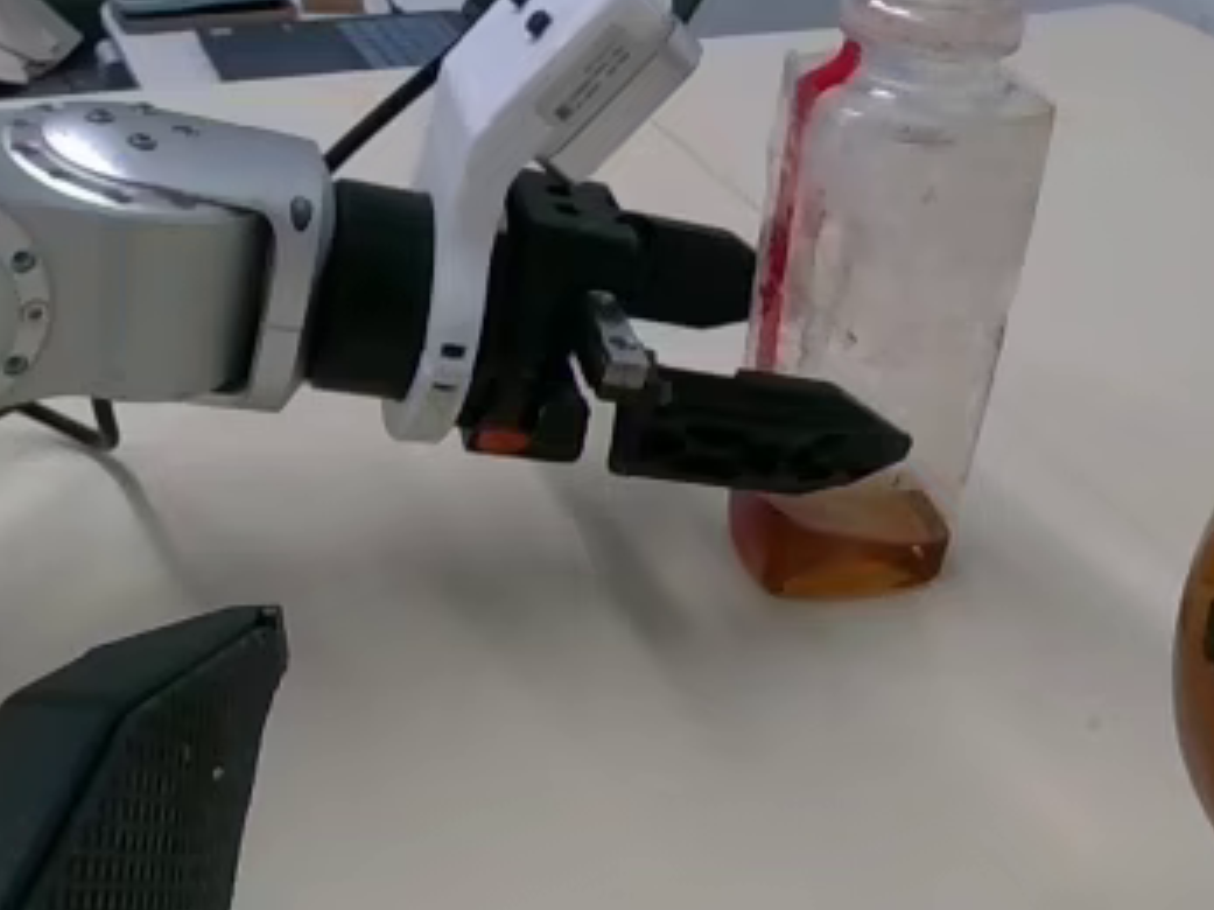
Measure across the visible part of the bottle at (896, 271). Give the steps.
Physical size ≈ 6.0 cm
Edge pixels: (763, 247), (1011, 292)
Apparent size = √((1011 − 763)² + (292 − 247)²) = 252 px
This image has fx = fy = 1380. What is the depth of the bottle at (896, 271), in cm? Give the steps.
Distance from the camera = focal length × physical size / apparent size = 1380 × 6.0 / 252 = 32.9 cm
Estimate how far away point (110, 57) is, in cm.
100.2
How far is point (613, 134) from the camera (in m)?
0.306
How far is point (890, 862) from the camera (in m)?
0.299
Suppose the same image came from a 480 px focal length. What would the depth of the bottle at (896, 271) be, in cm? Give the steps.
Distance from the camera = focal length × physical size / apparent size = 480 × 6.0 / 252 = 11.4 cm
